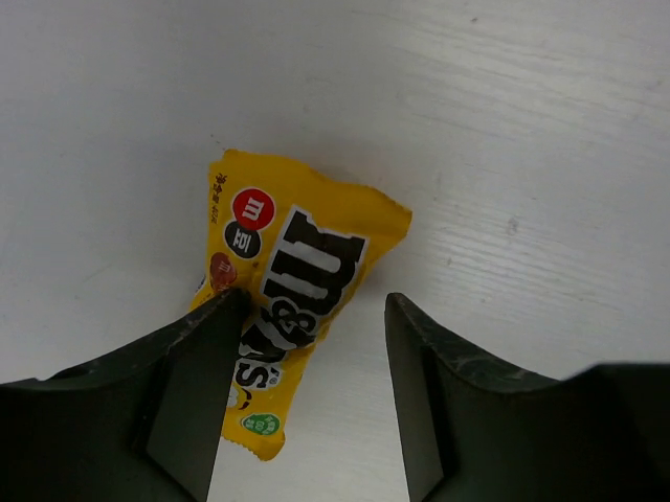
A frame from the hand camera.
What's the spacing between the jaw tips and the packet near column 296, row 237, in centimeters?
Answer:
Around 3.6cm to the packet near column 296, row 237.
